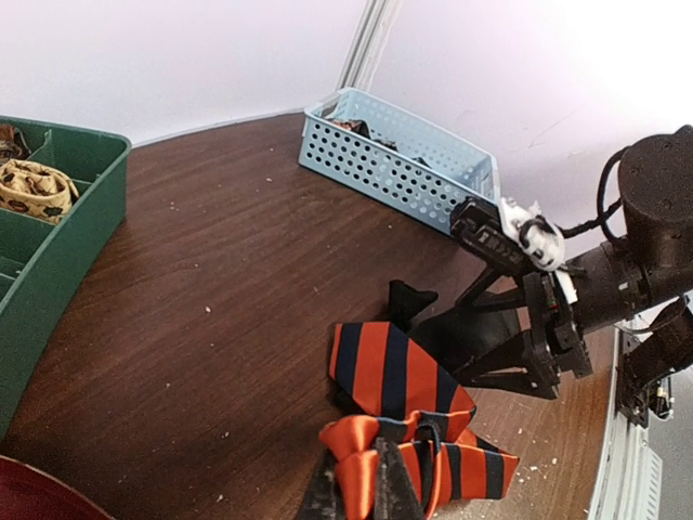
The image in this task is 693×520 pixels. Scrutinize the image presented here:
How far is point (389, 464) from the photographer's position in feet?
0.247

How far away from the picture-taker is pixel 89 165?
295 millimetres

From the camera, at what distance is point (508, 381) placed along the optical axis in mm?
242

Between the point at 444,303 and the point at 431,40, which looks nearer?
the point at 444,303

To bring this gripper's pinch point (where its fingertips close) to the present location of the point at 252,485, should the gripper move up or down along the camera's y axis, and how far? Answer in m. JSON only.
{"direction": "down", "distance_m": 0.095}

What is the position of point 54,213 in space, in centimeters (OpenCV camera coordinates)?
(-24.1, -4.5, 21.9)

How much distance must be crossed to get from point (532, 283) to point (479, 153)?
44.6 centimetres

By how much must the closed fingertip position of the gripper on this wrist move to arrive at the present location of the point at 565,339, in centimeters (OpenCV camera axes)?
(12.9, -0.9, 10.5)

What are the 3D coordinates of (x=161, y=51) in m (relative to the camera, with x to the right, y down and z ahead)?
(-0.267, -0.299, 0.387)

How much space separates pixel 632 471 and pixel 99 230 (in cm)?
63.4

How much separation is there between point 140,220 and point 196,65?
0.901ft

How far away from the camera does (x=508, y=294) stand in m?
0.302

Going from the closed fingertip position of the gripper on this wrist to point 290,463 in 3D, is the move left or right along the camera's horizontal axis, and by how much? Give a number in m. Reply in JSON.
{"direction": "left", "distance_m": 0.048}

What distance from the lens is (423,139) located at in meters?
0.622

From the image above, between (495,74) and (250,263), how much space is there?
561mm

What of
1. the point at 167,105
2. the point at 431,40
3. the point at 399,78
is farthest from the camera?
the point at 399,78

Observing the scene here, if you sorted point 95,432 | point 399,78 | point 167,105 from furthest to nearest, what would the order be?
point 399,78 → point 167,105 → point 95,432

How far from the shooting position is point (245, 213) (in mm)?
401

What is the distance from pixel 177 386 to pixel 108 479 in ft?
0.292

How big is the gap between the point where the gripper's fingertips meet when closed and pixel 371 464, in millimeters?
19

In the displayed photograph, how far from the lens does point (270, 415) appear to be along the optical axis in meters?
0.254

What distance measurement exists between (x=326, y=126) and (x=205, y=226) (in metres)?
0.208

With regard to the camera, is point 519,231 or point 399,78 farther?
point 399,78

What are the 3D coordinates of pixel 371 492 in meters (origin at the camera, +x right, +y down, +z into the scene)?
(0.003, 0.047, 0.067)

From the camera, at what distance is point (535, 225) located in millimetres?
195

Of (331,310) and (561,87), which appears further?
(561,87)

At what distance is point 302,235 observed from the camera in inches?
16.03
